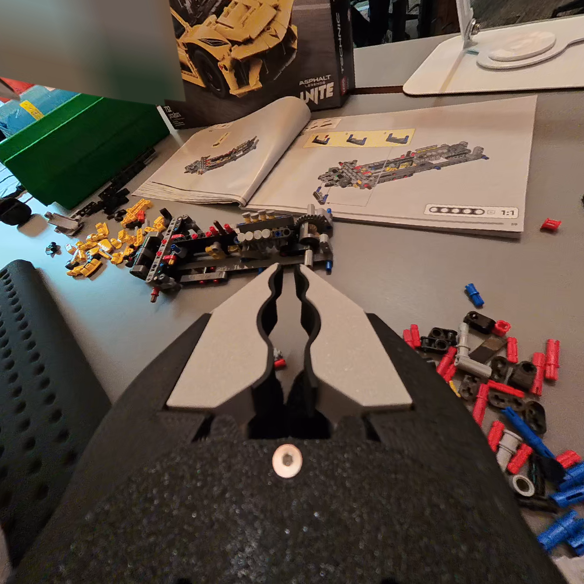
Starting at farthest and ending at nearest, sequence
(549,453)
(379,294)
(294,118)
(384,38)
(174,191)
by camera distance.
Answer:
1. (384,38)
2. (174,191)
3. (294,118)
4. (379,294)
5. (549,453)

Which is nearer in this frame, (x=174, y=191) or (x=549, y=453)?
(x=549, y=453)

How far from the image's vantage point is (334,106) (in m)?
0.37

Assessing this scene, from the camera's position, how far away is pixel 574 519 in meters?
0.10

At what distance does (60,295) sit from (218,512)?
404mm

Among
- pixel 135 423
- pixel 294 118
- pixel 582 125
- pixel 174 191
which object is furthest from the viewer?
pixel 174 191

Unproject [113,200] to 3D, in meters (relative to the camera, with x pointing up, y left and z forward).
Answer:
(0.156, 0.302, 0.416)

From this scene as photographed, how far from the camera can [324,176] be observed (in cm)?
28.4

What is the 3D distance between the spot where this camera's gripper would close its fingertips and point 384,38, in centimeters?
271.9

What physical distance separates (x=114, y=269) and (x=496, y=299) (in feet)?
1.31

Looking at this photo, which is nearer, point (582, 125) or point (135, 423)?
point (135, 423)

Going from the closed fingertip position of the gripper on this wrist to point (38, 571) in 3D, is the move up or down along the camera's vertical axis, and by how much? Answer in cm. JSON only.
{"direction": "down", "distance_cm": 6.1}

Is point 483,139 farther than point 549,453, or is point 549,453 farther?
point 483,139

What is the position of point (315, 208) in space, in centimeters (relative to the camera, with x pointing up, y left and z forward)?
(8.9, -2.5, 25.9)

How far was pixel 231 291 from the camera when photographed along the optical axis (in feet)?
0.78

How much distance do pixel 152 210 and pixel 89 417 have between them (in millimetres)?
297

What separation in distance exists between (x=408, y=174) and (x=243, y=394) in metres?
0.27

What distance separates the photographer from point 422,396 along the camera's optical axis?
0.07 metres

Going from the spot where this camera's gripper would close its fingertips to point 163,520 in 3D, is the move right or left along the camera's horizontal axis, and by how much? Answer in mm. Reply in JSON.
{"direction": "left", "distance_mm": 21}

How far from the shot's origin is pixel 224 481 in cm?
4.7

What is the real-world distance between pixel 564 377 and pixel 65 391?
1.128 feet

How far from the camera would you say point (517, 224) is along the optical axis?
18.0 cm

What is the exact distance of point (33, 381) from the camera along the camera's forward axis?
0.22 meters

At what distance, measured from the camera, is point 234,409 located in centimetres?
6.6

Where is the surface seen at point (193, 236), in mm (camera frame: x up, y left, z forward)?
(54, 97, 242)

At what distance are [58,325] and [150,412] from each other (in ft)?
1.00

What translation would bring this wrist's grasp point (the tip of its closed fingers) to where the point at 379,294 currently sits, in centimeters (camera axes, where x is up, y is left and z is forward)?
(-1.7, -6.8, 3.7)
